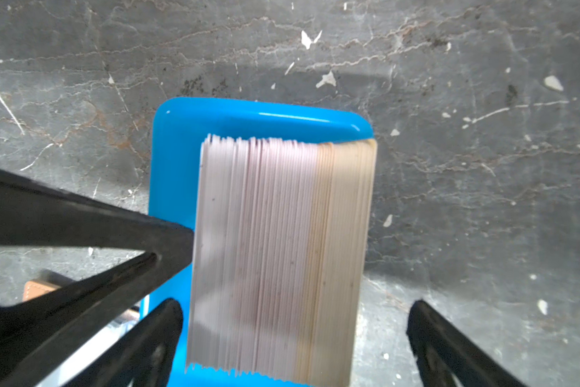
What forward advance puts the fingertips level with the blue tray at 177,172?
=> 34 millimeters
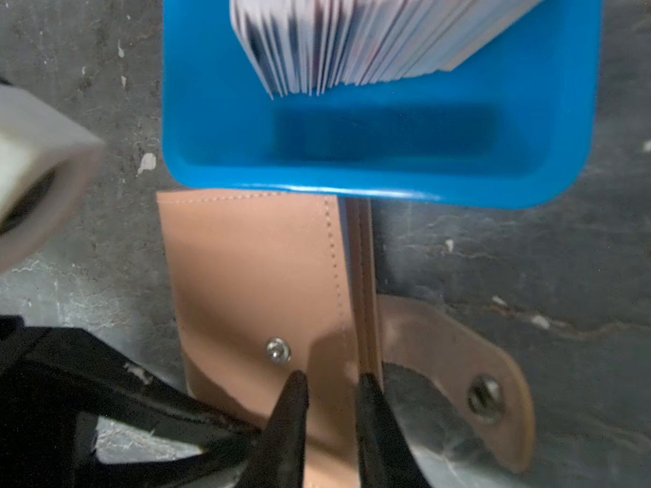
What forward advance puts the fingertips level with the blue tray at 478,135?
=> 31 millimeters
